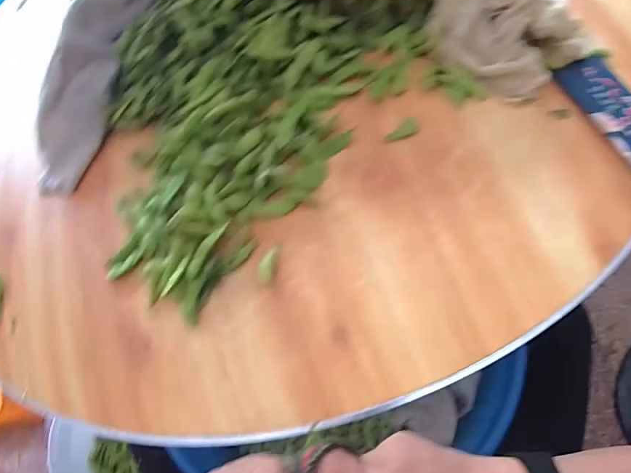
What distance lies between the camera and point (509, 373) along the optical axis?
41.4 centimetres

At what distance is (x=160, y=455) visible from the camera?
484 millimetres

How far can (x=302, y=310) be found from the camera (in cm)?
32.5

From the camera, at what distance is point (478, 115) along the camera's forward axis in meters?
0.38

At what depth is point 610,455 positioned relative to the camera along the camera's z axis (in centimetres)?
22.5

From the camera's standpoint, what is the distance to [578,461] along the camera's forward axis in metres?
0.22

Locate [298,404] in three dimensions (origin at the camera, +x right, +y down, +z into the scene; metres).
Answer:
(-0.016, 0.115, 0.298)

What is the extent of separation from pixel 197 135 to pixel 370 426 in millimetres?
361

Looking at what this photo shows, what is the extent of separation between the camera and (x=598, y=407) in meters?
0.91

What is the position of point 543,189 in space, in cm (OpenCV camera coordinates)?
(19.4, -4.5, 35.0)

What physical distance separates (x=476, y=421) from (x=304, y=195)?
0.29 meters

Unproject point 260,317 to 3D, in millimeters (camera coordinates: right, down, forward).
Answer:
(-42, 58, 327)

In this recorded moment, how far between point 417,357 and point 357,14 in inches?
13.21

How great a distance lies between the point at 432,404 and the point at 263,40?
0.41 meters

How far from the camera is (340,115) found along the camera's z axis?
1.271ft

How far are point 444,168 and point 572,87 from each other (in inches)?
7.19

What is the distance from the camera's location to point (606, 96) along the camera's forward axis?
0.38m
